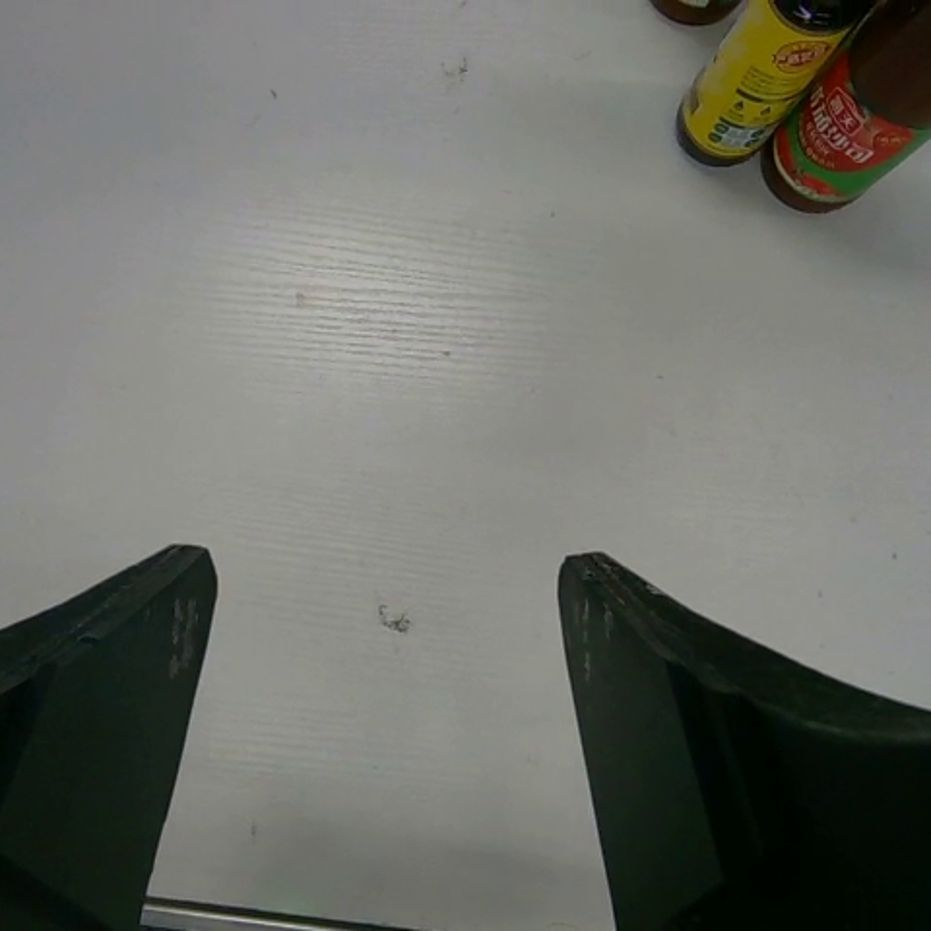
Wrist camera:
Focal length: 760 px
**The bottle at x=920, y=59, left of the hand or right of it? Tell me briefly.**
Right, I think.

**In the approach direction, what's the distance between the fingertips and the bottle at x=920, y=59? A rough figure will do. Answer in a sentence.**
It's 19 cm.

